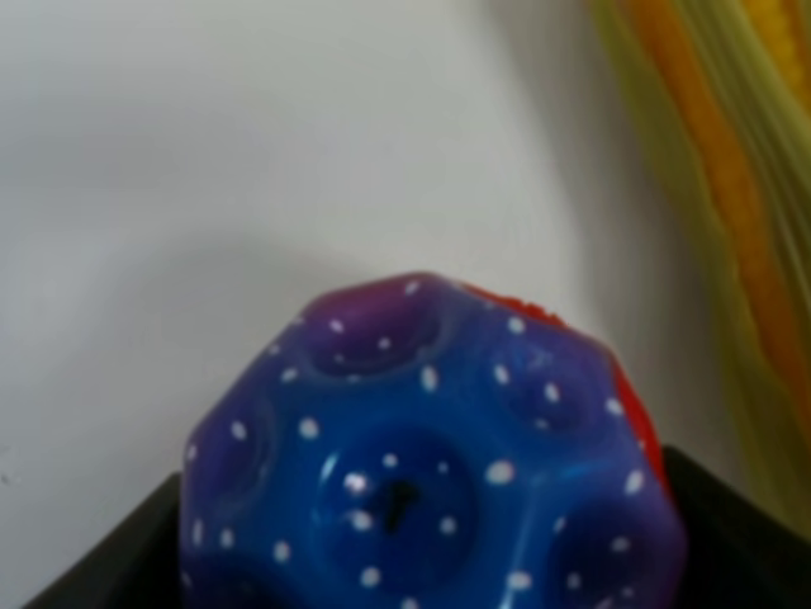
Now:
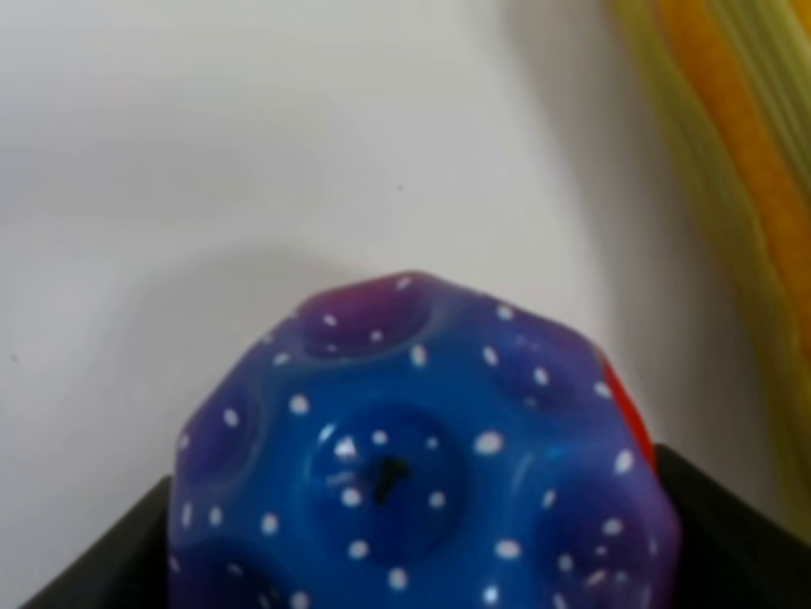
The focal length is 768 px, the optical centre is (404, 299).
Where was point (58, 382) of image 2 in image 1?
[83, 347]
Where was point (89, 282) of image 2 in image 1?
[107, 258]
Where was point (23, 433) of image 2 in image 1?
[54, 392]
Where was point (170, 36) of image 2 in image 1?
[172, 37]
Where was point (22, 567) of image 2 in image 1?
[57, 508]
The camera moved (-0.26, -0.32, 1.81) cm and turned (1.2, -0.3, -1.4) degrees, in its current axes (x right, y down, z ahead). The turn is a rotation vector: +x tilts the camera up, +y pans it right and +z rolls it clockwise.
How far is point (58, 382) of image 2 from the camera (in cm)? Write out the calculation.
Same point in image 1: (83, 347)
Lens distortion: small
Without the rotation = (83, 347) rotated by (-1.2, 0.3, 1.4) degrees = (86, 355)
Shift in x = 86 - 58 = 28 px
Pixels from centre = 86 - 404 = -318 px
Depth = (focal length * move right - pixels from centre * move ahead) / shift = (768 * (-0.26) - (-318) * 1.81) / 28 = (-199.68 - (-575.58)) / 28 = 375.9 / 28 = 13.4 cm
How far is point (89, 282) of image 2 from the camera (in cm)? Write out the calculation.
Same point in image 1: (107, 258)
Lens distortion: small
Without the rotation = (107, 258) rotated by (-1.2, 0.3, 1.4) degrees = (113, 267)
Shift in x = 113 - 89 = 24 px
Pixels from centre = 113 - 404 = -291 px
Depth = (focal length * move right - pixels from centre * move ahead) / shift = (768 * (-0.26) - (-291) * 1.81) / 24 = (-199.68 - (-526.71)) / 24 = 327.03 / 24 = 13.6 cm
